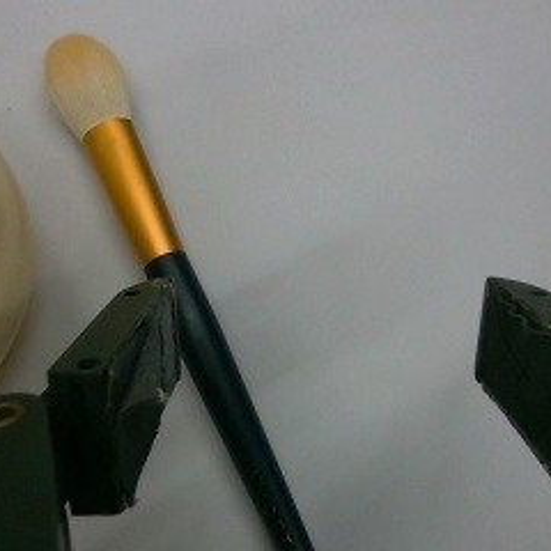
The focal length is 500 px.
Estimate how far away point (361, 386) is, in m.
0.145
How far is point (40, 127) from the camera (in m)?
0.154
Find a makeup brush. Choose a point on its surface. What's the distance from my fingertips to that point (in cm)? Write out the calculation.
Where the fingertips would meet: pixel (331, 308), depth ≈ 11.4 cm
Makeup brush: pixel (83, 72), depth ≈ 14.7 cm
Forward = object depth − fingertip depth = 14.7 − 11.4 = 3.3 cm
Right of the fingertips ≈ -7.1 cm
Down from the fingertips ≈ -6.8 cm
Total distance = √(forward² + right² + down²) = √(3.3² + (-7.1)² + (-6.8)²) = 10.4 cm
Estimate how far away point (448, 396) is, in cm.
14.9
